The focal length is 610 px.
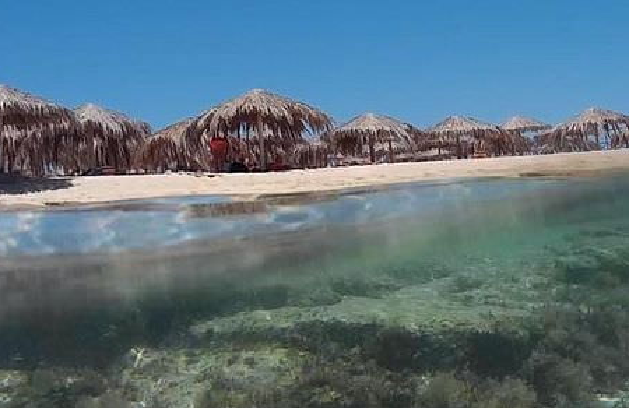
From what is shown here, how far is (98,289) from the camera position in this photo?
44.7 feet

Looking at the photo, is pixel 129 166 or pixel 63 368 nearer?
pixel 63 368

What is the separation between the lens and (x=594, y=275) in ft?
50.2

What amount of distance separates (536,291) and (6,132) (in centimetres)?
1479

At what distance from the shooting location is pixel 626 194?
19.0 meters

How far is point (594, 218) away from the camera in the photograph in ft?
67.5

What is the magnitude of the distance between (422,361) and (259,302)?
271 inches

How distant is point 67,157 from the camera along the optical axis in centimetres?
2106

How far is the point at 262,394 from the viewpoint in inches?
298

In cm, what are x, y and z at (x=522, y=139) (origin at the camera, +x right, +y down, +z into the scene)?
(1054, -338, 3228)

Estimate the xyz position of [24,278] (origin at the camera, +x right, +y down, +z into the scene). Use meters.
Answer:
(-6.23, 1.61, 12.64)

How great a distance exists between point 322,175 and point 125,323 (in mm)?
5816

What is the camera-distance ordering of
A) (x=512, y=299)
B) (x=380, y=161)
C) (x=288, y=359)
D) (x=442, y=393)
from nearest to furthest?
(x=442, y=393) → (x=288, y=359) → (x=512, y=299) → (x=380, y=161)

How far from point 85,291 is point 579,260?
1298cm

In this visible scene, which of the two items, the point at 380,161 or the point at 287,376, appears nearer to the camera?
the point at 287,376

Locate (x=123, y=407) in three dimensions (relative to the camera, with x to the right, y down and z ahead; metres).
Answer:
(-2.38, 2.52, 7.51)

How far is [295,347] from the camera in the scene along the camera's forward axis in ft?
31.5

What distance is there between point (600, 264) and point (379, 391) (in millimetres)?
10926

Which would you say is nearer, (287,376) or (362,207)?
(287,376)

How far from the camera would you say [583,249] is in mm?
19381

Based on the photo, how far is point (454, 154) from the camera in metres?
31.6

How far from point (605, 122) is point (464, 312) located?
19.8 m

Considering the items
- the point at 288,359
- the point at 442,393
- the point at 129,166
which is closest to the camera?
the point at 442,393
